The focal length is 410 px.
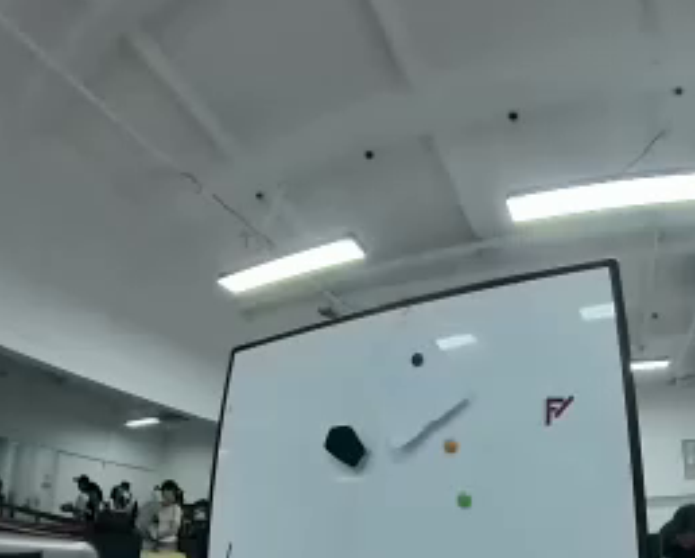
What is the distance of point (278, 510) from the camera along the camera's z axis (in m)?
0.997

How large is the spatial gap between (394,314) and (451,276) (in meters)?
3.127

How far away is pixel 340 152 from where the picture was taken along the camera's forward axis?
3.419 metres

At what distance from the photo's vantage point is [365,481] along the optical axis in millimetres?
874

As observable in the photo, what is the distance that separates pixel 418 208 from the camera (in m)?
3.737

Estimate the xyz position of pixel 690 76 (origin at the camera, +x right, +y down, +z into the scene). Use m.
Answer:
(1.964, -1.491, 2.029)

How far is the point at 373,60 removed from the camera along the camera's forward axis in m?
2.757

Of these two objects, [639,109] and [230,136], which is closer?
[639,109]

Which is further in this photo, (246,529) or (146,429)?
(146,429)

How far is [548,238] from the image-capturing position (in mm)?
3350

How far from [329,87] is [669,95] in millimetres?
2257

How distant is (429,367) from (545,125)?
2.556m

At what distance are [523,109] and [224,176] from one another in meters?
2.464

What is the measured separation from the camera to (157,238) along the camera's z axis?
14.416 ft

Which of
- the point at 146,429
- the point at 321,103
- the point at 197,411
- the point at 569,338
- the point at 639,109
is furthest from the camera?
the point at 146,429

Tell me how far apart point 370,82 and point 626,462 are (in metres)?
2.883

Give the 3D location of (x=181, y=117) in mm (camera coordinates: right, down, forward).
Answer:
(-1293, -1258, 3365)

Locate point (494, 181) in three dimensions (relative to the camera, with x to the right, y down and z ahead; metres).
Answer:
(1.132, -0.836, 3.289)

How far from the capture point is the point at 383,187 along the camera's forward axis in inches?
143.18

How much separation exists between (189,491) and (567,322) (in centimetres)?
555.3

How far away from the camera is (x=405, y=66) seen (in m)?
2.677

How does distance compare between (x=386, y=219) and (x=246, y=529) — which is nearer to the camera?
(x=246, y=529)

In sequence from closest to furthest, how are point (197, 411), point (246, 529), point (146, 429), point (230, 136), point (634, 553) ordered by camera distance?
point (634, 553)
point (246, 529)
point (230, 136)
point (197, 411)
point (146, 429)
